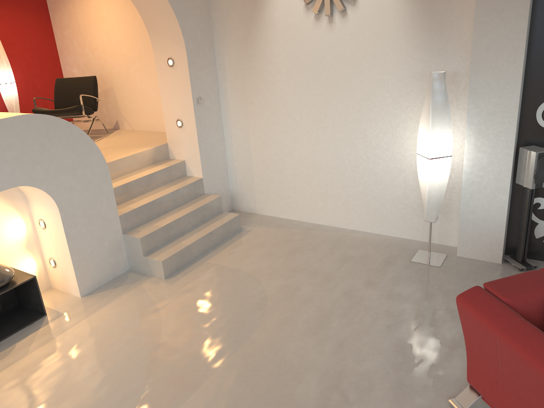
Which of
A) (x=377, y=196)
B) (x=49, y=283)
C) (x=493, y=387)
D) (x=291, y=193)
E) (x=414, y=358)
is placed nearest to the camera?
(x=493, y=387)

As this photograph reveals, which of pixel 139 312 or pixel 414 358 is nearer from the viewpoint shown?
pixel 414 358

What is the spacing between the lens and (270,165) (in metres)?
5.71

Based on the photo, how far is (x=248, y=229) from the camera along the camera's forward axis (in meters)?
5.63

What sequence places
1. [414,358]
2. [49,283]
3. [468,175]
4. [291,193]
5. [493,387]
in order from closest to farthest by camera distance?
[493,387], [414,358], [468,175], [49,283], [291,193]

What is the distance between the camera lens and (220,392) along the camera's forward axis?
10.3 feet

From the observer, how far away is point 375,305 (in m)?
3.95

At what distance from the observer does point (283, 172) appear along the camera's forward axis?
5654mm

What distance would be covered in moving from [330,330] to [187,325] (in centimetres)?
117

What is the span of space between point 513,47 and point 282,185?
2.85 meters

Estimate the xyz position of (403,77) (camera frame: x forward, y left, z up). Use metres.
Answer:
(4.53, -1.26, 1.21)

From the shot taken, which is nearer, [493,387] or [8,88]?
[493,387]

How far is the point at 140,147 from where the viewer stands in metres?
5.66

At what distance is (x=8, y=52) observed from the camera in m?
6.48

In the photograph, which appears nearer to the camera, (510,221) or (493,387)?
(493,387)

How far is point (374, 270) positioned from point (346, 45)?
225 centimetres

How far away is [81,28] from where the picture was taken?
6.66m

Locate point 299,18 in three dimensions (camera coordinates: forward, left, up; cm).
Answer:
(488, -29, 192)

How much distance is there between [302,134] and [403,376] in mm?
2979

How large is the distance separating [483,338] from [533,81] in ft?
8.11

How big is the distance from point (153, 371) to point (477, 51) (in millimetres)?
3608

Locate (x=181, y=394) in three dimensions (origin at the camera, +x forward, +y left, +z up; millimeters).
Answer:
(3135, 603, -1271)

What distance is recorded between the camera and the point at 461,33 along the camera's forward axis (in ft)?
13.6
